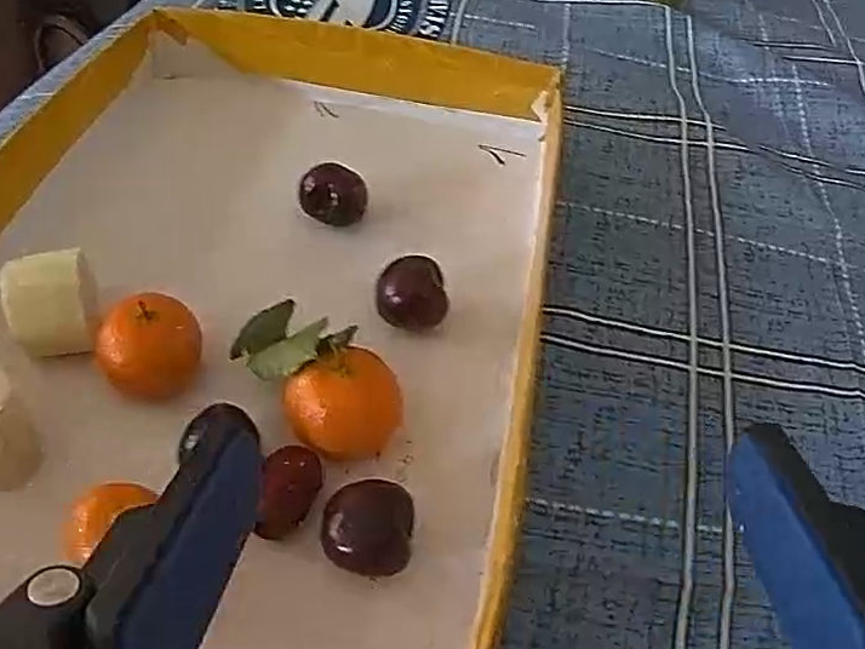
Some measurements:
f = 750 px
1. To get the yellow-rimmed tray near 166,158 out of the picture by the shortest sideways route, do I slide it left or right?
left
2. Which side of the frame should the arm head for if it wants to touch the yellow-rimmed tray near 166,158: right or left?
left
